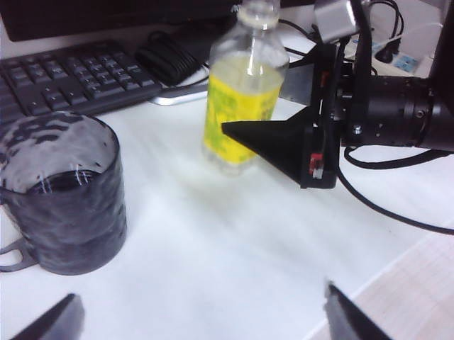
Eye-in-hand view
What's the horizontal offset of the black keyboard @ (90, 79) from the tool tip in this view (millimetres)? A rough figure will do. Answer in JSON. Positive means right. -> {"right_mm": -160}
Camera frame question: should the TCP go up or down to point at the bottle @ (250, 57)? Answer in JSON. -> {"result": "up"}
Would you say the bottle is left or right of the gripper? Answer in JSON. -> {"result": "right"}
To get my fingers lined up with the cup, which way and how far do I move sideways (millimetres)? A rough figure will do. Answer in JSON. Positive means right. -> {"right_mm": -86}
How far forward until the jaws are level with the black keyboard (millimetres)? A rough figure will do. Answer in JSON. -> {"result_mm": 315}
From the fingertips, how far forward (along the gripper axis) is the cup (millimetres)? A rough figure will do. Answer in JSON. -> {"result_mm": 85}
